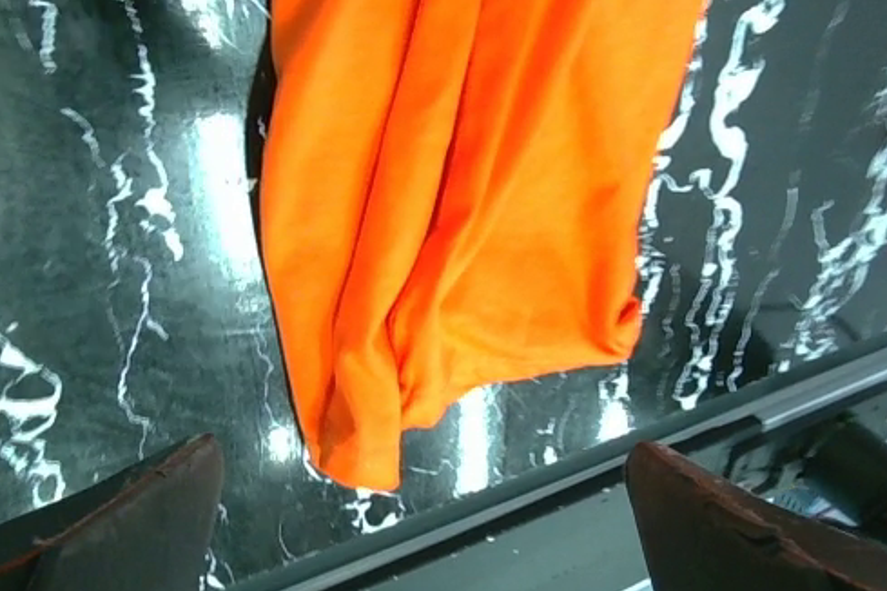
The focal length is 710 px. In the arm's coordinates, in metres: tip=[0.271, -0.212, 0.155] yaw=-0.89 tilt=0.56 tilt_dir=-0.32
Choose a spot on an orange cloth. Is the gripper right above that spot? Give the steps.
Orange cloth: at (481, 73)
Spot straight below the gripper: (244, 229)
Error right in the image: about 0.083 m
Error up in the image: about 0.051 m
Image right, in the arm's axes = (cos(yaw), sin(yaw)) = (cos(-0.89), sin(-0.89)) = (0.629, -0.777)
Image up, in the arm's axes = (-sin(yaw), cos(yaw)) = (0.777, 0.629)
Move = error right * image right + error up * image up = 0.083 * (0.629, -0.777) + 0.051 * (0.777, 0.629) = (0.092, -0.032) m
New position = tip + move = (0.271, -0.212) + (0.092, -0.032) = (0.363, -0.244) m
Distance to move = sqrt(0.092^2 + (-0.032)^2) = 0.097 m
Lined up (within 0.02 m)? 0.097 >= 0.02, so no
